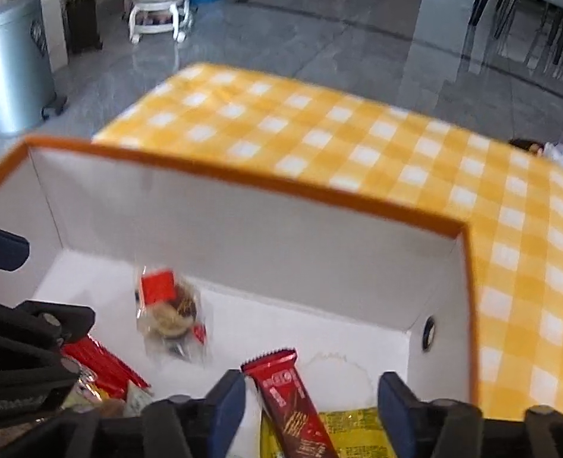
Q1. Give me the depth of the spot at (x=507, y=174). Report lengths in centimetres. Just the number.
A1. 46.9

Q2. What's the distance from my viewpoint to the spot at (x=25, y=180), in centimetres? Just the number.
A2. 27.6

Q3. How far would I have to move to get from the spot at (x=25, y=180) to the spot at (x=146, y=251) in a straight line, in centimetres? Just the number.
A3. 10.5

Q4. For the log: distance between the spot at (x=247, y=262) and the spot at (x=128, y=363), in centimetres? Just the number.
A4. 10.6

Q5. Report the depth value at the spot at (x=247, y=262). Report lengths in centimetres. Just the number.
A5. 29.6

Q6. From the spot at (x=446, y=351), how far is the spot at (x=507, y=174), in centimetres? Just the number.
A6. 33.5

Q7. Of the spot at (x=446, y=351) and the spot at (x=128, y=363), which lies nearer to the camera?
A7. spot at (x=446, y=351)

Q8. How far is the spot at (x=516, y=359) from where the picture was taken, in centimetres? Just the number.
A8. 29.6

